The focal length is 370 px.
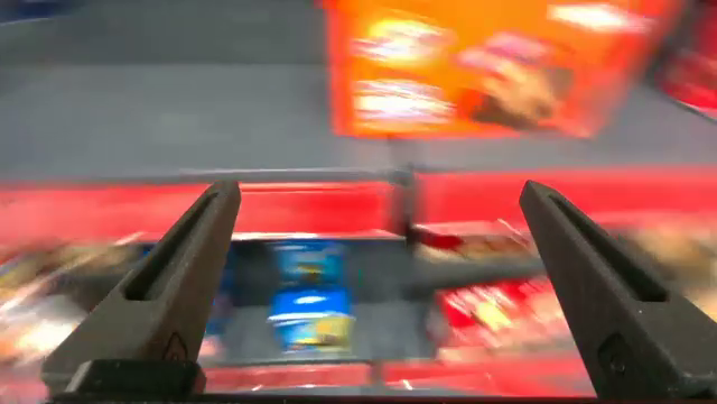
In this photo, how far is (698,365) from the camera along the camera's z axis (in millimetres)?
63

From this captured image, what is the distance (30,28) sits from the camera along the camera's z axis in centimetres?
37.7

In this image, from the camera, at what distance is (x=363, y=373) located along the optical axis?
1.966 ft

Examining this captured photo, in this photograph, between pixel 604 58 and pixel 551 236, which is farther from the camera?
pixel 604 58

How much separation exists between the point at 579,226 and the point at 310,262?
0.504 meters

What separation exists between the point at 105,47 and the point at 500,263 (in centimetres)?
66.7

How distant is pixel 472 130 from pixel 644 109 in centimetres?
15.1

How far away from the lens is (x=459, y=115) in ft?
0.854

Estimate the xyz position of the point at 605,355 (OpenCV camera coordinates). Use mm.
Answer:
(56, 34, 81)

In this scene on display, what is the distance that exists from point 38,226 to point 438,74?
28.5 centimetres

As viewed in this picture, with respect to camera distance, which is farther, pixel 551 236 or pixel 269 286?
pixel 269 286

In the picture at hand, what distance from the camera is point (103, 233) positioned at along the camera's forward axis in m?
0.251

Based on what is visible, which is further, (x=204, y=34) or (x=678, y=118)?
(x=204, y=34)

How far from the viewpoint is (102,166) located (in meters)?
0.250

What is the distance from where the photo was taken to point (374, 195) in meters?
0.249

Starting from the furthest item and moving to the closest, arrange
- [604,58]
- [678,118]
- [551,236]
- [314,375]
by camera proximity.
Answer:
1. [314,375]
2. [678,118]
3. [604,58]
4. [551,236]

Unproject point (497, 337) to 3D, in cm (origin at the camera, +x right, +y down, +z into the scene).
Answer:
(20.3, 19.3, 52.2)

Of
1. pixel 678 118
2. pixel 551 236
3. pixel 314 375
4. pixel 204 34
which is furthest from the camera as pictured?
pixel 314 375

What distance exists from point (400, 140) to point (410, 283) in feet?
1.454

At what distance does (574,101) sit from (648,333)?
0.755 ft

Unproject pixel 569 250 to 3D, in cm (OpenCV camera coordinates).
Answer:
(5.7, 1.3, 9.6)

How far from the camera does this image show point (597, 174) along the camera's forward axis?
0.814ft

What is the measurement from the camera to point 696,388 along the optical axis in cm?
6.2
